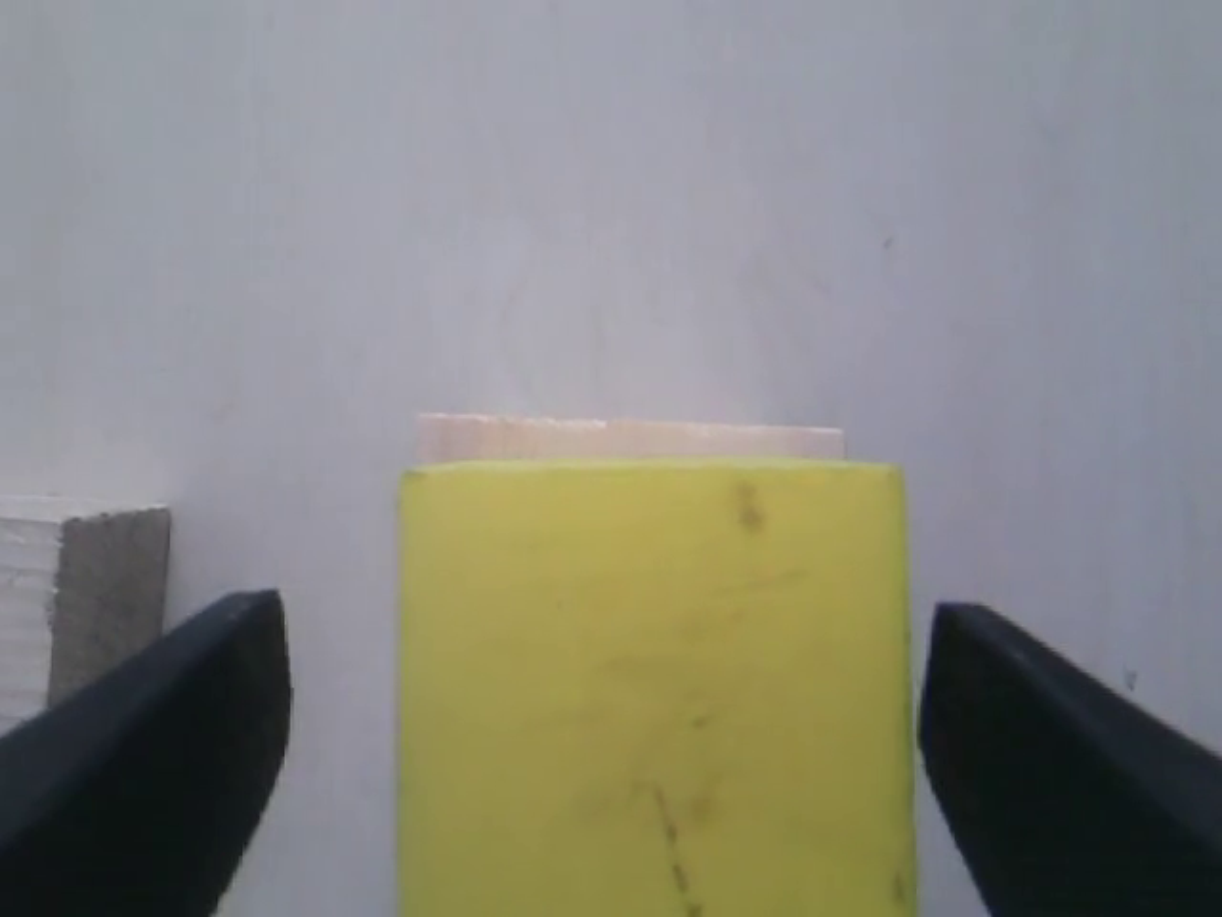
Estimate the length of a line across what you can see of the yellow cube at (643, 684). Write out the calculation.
Real span ≈ 5.8 cm
Endpoints: (400, 684), (909, 684)
Span in the image = 909 − 400 = 509 px
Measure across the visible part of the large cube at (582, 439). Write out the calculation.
Real span ≈ 7.8 cm
Endpoints: (419, 439), (844, 439)
Span in the image = 844 − 419 = 425 px
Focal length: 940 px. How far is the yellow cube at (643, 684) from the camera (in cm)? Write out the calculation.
Distance = focal length × real span / span in the image = 940 × 5.8 / 509 = 10.7 cm
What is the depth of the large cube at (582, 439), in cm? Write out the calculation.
Distance = focal length × real span / span in the image = 940 × 7.8 / 425 = 17.3 cm
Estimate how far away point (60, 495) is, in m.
0.246
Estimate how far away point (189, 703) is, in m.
0.095
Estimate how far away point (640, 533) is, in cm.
10.7
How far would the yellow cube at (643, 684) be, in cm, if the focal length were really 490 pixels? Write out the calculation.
Distance = focal length × real span / span in the image = 490 × 5.8 / 509 = 5.6 cm
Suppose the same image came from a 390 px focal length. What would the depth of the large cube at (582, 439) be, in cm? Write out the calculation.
Distance = focal length × real span / span in the image = 390 × 7.8 / 425 = 7.2 cm
